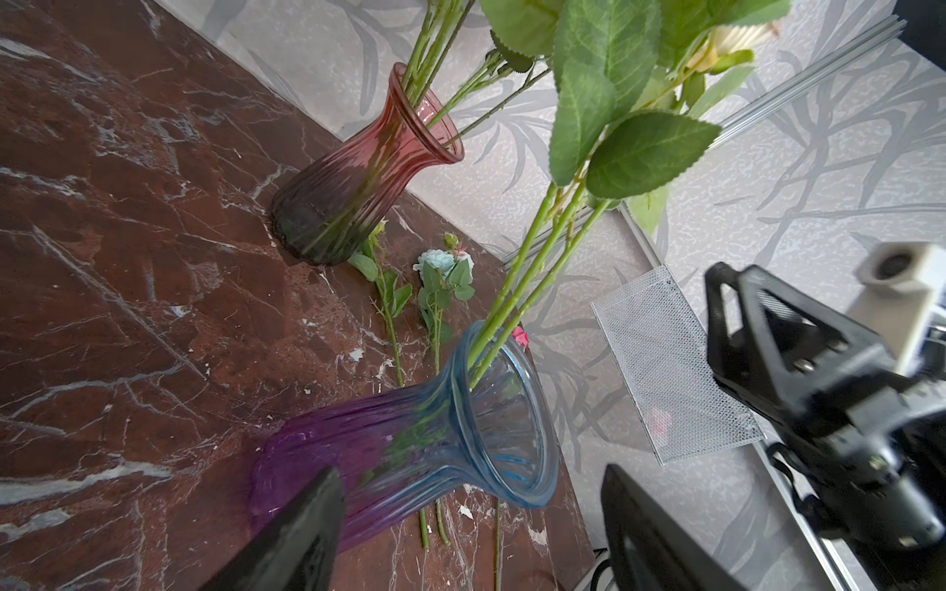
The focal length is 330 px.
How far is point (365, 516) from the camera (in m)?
0.216
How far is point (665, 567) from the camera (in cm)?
6.3
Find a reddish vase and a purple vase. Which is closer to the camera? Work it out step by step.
Reddish vase: pixel (336, 200), depth ≈ 35.5 cm
Purple vase: pixel (419, 440), depth ≈ 19.3 cm
Compare the depths: 19.3 < 35.5
Answer: purple vase
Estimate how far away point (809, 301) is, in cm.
20.6
